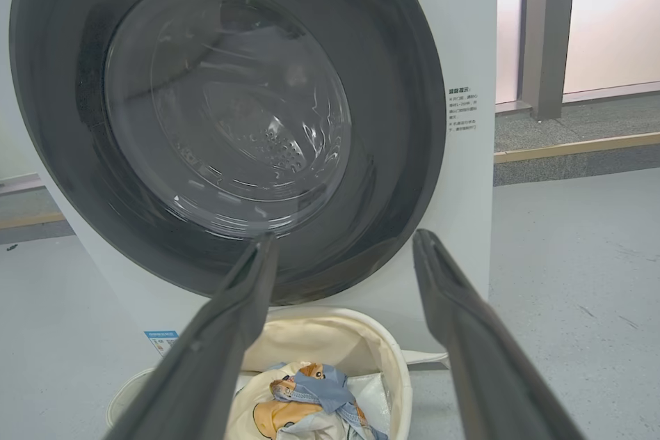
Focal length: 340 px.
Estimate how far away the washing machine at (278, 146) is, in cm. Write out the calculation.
Real size ≈ 56.2 cm
Opposite edges: (21, 146), (492, 146)
Size in the image = 492 − 21 = 471 px
Depth = focal length × real size ÷ size in the image = 340 × 56.2 ÷ 471 = 40.6 cm
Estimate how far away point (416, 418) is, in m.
0.536
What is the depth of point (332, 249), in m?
0.438
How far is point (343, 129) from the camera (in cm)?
40.2
